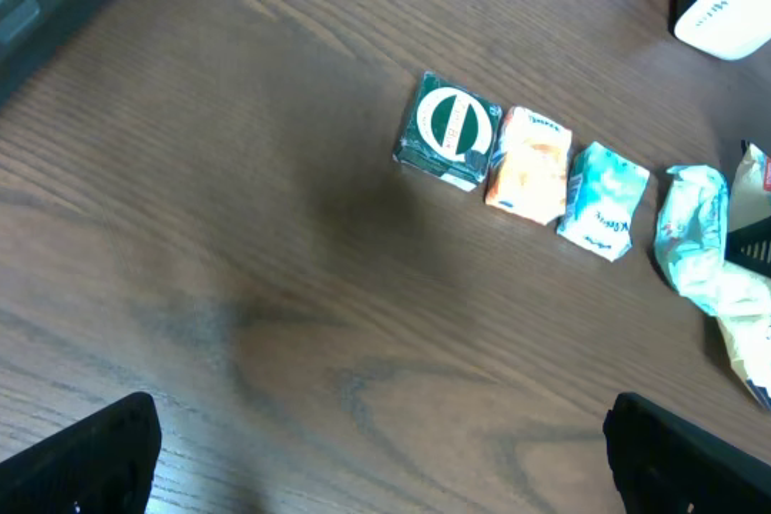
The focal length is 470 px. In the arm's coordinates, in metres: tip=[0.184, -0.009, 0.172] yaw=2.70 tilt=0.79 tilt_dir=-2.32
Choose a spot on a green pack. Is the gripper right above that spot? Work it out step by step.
Green pack: pixel (447, 140)
Spot straight below the gripper: (281, 402)
Gap right in the picture ≈ 0.093 m
Gap up in the picture ≈ 0.168 m
Picture right, in the arm's axes = (cos(yaw), sin(yaw)) = (cos(2.70), sin(2.70)) = (-0.904, 0.427)
Picture up, in the arm's axes = (-sin(yaw), cos(yaw)) = (-0.427, -0.904)
Move = gap right × picture right + gap up × picture up = 0.093 × (-0.904, 0.427) + 0.168 × (-0.427, -0.904) = (-0.156, -0.112) m
New position = tip + move = (0.184, -0.009) + (-0.156, -0.112) = (0.028, -0.121) m
Length of the move = √((-0.156)² + (-0.112)²) = 0.192 m
Lined up (within 0.02 m)? 0.192 ≥ 0.02, so no
